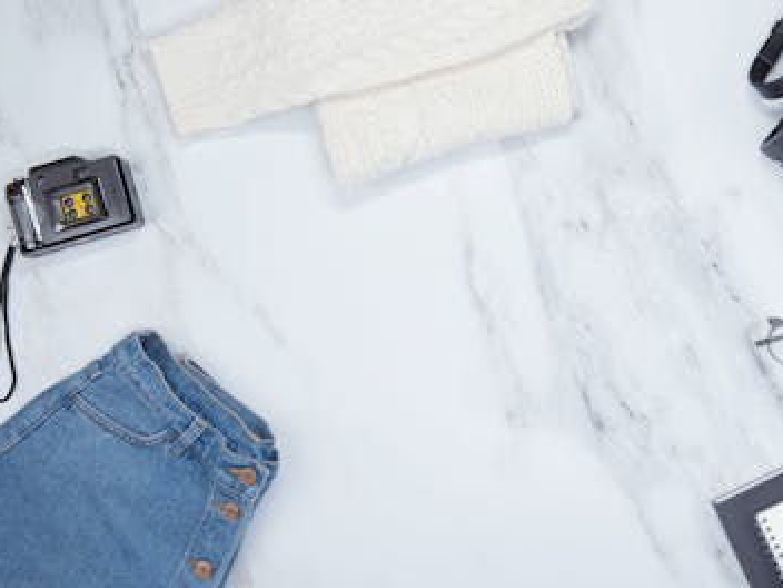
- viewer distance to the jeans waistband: 155 cm.
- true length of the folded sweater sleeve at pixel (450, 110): 27 cm.
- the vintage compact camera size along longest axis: 13 cm.
